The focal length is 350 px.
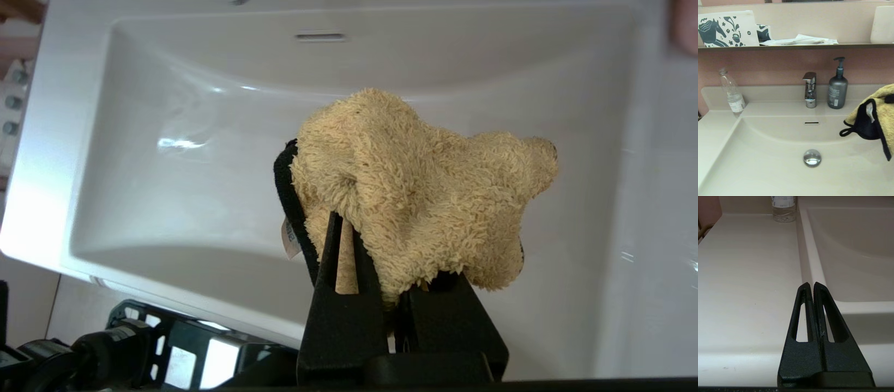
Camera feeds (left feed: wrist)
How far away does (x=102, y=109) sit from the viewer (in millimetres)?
460

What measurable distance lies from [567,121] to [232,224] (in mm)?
427

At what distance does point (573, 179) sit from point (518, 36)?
0.132 m

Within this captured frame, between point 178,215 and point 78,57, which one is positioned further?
point 78,57

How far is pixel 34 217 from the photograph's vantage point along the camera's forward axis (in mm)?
580

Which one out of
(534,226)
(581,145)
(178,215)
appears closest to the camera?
(581,145)

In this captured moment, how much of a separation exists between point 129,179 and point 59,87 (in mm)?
259

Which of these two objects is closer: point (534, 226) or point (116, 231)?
point (534, 226)

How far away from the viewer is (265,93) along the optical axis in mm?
501

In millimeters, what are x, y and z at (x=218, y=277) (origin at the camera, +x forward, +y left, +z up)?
(441, 166, -101)

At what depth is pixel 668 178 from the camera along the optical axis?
299mm

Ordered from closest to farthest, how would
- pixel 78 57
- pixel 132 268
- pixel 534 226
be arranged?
pixel 534 226
pixel 132 268
pixel 78 57

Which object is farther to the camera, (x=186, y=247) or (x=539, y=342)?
(x=186, y=247)

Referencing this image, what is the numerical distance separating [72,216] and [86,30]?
33.8cm

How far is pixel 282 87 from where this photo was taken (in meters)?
0.477

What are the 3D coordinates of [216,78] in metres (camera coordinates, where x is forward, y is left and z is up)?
(0.505, 0.193, 0.172)

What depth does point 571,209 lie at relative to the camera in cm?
30.7

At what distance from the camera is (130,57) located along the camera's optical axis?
478 millimetres

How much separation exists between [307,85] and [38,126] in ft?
1.625

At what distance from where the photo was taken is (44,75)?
60.0cm

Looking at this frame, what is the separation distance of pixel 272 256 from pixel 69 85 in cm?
46.7

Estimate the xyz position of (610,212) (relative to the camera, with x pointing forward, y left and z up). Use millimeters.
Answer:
(266, -198, -12)

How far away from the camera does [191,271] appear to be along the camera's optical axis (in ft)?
1.479
